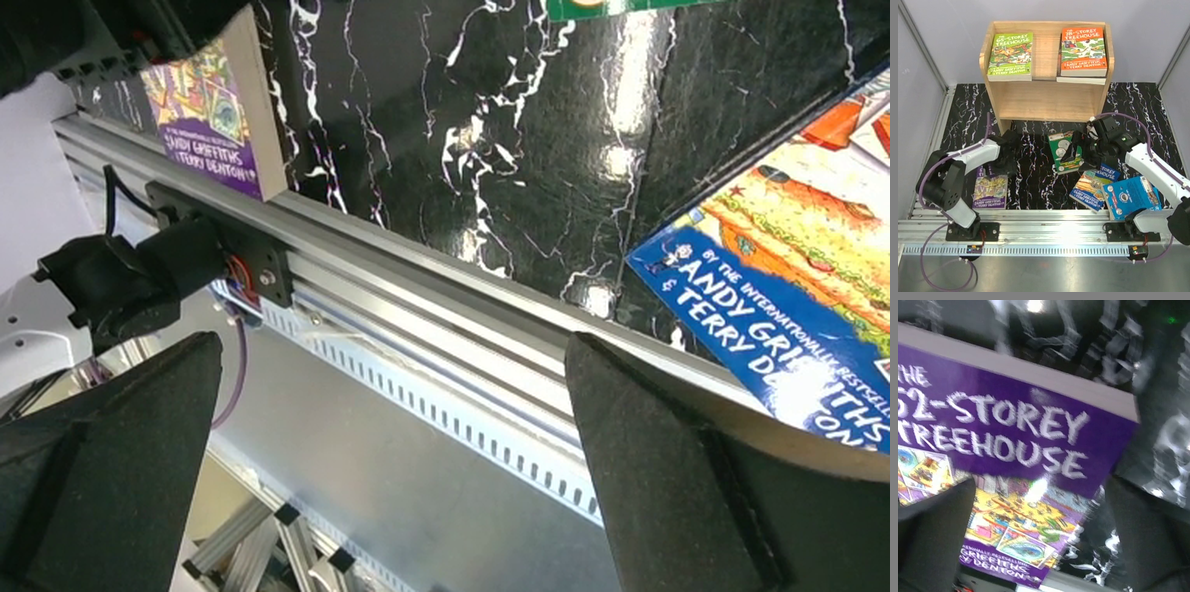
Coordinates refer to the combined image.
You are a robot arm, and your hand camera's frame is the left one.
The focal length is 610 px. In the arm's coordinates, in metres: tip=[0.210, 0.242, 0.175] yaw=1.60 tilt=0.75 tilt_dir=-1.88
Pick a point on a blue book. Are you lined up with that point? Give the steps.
Blue book: at (797, 289)
Spot straight below the gripper: (661, 127)
Error right in the image: about 0.069 m
Error up in the image: about -0.037 m
Image right, in the arm's axes = (cos(yaw), sin(yaw)) = (cos(1.60), sin(1.60)) = (-0.029, 1.000)
Image up, in the arm's axes = (-sin(yaw), cos(yaw)) = (-1.000, -0.029)
Move = error right * image right + error up * image up = 0.069 * (-0.029, 1.000) + (-0.037) * (-1.000, -0.029) = (0.035, 0.070) m
Goal = tip + move = (0.210, 0.242) + (0.035, 0.070) = (0.245, 0.312) m
Distance to move = sqrt(0.035^2 + 0.070^2) = 0.078 m
Lined up (within 0.02 m)? 0.078 >= 0.02, so no
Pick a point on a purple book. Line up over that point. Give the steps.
Purple book: at (213, 89)
Spot straight below the gripper: (661, 127)
Error right in the image: about -0.283 m
Error up in the image: about -0.044 m (measured parallel to the ground, though from here the point appears above the landing spot)
Image right, in the arm's axes = (cos(yaw), sin(yaw)) = (cos(1.60), sin(1.60)) = (-0.029, 1.000)
Image up, in the arm's axes = (-sin(yaw), cos(yaw)) = (-1.000, -0.029)
Move = error right * image right + error up * image up = -0.283 * (-0.029, 1.000) + (-0.044) * (-1.000, -0.029) = (0.052, -0.282) m
Goal = tip + move = (0.210, 0.242) + (0.052, -0.282) = (0.262, -0.040) m
Distance to move = sqrt(0.052^2 + (-0.282)^2) = 0.287 m
Lined up before moving (within 0.02 m)? 0.287 >= 0.02, so no
